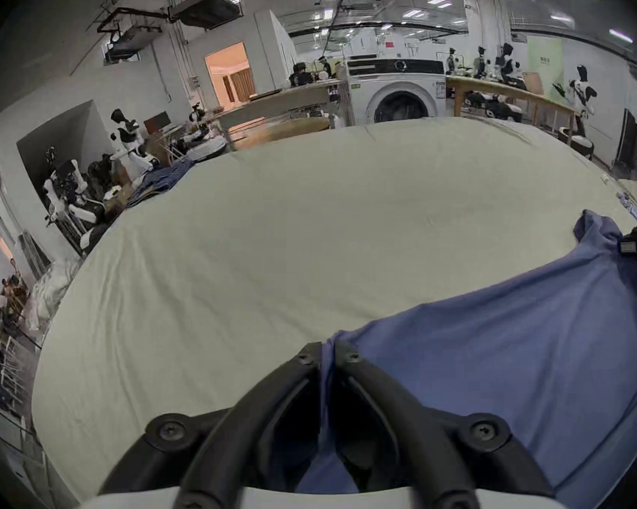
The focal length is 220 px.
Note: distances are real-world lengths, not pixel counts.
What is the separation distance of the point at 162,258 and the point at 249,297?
0.772 ft

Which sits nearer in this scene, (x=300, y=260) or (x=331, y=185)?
(x=300, y=260)

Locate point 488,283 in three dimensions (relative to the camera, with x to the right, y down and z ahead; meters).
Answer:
(0.184, 0.033, 0.185)

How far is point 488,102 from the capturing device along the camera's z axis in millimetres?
2475

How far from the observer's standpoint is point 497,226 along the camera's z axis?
235 millimetres

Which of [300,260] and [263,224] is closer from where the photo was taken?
[300,260]

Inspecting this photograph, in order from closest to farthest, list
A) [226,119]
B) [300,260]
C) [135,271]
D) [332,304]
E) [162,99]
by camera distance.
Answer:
[332,304]
[300,260]
[135,271]
[226,119]
[162,99]

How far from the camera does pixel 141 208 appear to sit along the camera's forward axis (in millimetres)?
574

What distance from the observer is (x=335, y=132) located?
68.2 cm

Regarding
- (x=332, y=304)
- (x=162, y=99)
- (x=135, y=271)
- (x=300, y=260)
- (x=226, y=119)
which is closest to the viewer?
(x=332, y=304)

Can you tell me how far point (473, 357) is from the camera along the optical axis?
4.72 inches

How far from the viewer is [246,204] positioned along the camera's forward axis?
15.85 inches

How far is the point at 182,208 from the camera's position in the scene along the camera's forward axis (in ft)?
1.537

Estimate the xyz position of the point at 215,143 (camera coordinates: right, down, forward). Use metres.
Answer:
(-1.726, -1.837, 3.019)

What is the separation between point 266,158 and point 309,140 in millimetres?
164

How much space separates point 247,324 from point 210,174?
0.586 metres

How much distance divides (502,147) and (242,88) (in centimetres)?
635.9

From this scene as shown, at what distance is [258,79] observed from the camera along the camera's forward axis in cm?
426.5

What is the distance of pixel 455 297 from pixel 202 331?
267 mm

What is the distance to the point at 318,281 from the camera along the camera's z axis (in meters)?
0.238

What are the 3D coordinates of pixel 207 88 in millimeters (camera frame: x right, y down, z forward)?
(-3045, -4459, 4154)

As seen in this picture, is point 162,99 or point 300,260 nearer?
point 300,260

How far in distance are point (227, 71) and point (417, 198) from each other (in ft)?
21.514
